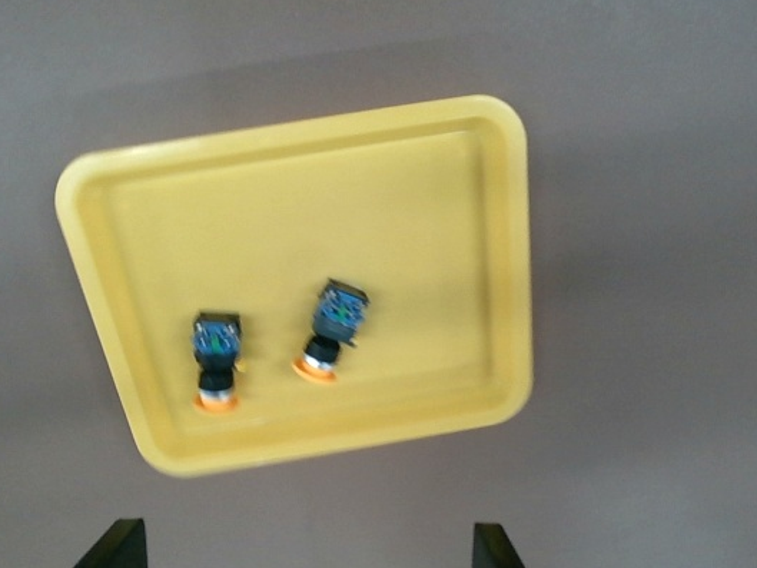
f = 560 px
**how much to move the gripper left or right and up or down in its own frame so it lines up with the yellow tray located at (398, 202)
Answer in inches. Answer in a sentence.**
To center the yellow tray located at (398, 202) on the tool axis, the gripper moves 1.9 in right and 5.1 in up.

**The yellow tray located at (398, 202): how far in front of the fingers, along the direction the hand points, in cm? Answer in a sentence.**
Counting only the direction the gripper points, the yellow tray located at (398, 202) is ahead of the jaw tips by 27.9 cm.

